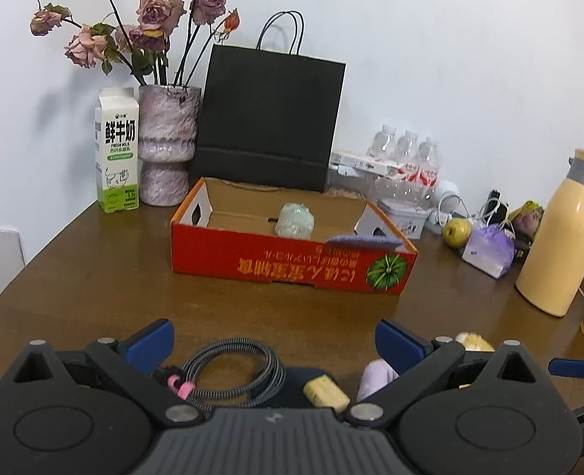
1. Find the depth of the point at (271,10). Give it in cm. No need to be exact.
about 56 cm
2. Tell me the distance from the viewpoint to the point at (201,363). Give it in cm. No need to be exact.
about 26 cm
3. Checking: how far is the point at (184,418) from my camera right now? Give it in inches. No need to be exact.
about 2 in
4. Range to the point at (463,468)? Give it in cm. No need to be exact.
about 4 cm
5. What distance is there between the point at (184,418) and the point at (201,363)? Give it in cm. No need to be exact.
about 23 cm
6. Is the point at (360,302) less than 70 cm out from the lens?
yes
